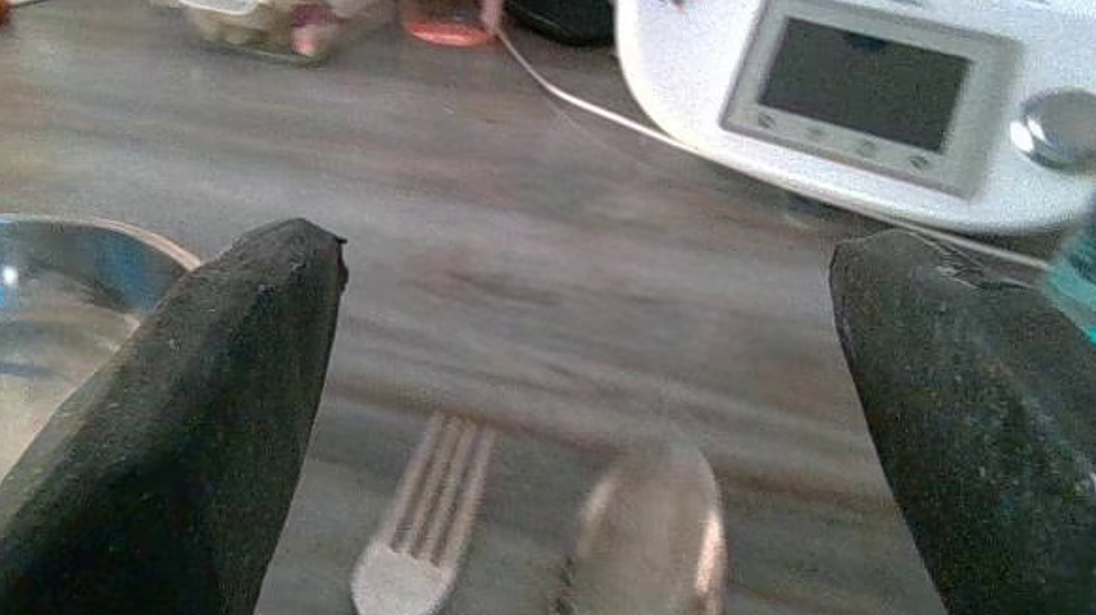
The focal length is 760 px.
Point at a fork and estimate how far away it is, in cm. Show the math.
Location: (408, 542)
Edge pixels: (376, 531), (457, 571)
Apparent size = √((457 - 376)² + (571 - 531)²) = 90 px
True size ≈ 2.4 cm
Depth = focal length · true size / apparent size = 760 · 2.4 / 90 = 20.3 cm
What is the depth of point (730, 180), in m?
0.413
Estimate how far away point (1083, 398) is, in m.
0.062
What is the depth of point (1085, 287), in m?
0.254
